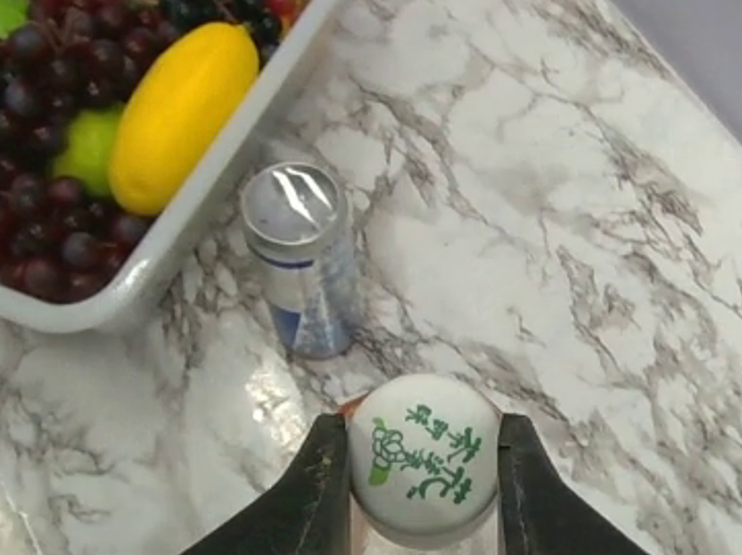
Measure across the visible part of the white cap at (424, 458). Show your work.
Physical size ≈ 2.9 cm
Endpoints: (424, 375), (424, 547)
Size in the image = 547 - 375 = 172 px
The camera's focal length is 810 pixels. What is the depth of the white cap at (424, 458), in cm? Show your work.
Distance from the camera = focal length * physical size / size in the image = 810 * 2.9 / 172 = 13.7 cm
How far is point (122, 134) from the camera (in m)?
0.440
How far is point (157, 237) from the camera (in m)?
0.406
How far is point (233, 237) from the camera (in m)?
0.530
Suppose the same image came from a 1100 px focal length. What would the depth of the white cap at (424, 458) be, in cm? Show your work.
Distance from the camera = focal length * physical size / size in the image = 1100 * 2.9 / 172 = 18.5 cm
